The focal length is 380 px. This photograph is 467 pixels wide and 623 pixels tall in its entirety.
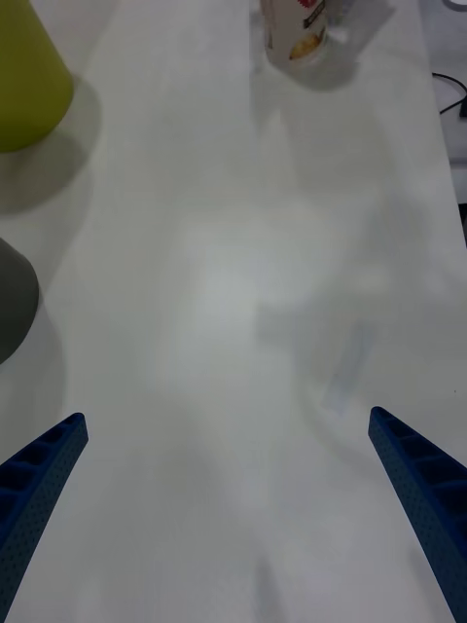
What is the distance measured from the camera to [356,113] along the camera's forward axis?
1.335ft

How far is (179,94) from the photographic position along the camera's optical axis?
468 mm

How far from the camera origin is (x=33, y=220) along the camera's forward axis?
0.458m

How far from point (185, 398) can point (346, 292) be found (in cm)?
17.8

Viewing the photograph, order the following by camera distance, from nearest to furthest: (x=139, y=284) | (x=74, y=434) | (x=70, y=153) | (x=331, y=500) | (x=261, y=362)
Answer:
(x=74, y=434) → (x=331, y=500) → (x=261, y=362) → (x=139, y=284) → (x=70, y=153)

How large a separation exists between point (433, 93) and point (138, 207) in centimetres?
34.0

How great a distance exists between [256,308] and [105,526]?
0.234 m

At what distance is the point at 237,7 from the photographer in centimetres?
48.9

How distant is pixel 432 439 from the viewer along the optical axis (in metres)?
0.300

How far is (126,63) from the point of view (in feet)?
1.655

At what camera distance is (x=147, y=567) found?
12.24 inches

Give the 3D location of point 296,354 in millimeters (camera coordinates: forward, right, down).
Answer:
(343, 57, 37)

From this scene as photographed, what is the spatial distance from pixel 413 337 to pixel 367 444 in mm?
100

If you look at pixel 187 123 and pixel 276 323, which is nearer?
pixel 276 323

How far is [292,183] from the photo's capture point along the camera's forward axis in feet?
1.306

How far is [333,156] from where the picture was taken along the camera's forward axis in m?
0.398

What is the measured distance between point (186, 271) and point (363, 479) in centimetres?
24.8

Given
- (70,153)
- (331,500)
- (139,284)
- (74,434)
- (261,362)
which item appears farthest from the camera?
(70,153)

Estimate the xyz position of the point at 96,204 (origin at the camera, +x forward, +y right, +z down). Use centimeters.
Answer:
(44.3, -15.7, -12.6)

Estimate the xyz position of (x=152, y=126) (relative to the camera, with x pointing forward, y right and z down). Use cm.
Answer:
(46.2, -9.7, -22.8)

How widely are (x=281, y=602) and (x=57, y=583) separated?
188mm

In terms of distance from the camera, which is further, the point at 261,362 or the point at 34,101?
the point at 34,101

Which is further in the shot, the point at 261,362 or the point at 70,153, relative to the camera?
the point at 70,153
